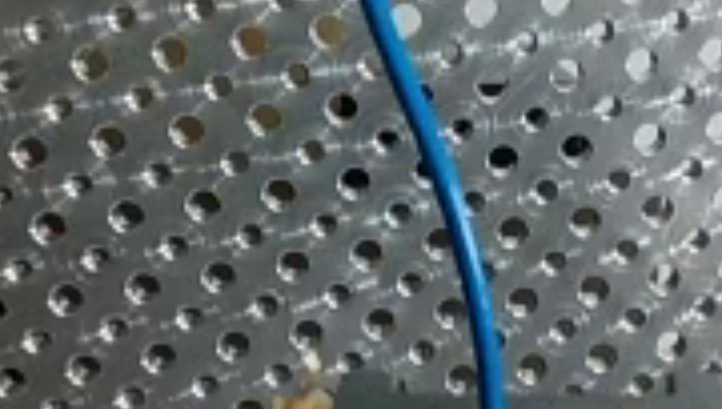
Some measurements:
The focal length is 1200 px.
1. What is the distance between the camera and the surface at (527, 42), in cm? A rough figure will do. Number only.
32
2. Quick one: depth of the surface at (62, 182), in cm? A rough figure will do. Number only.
33
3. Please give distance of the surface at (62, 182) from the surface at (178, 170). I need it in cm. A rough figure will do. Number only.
3
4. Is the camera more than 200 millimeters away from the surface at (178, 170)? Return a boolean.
True
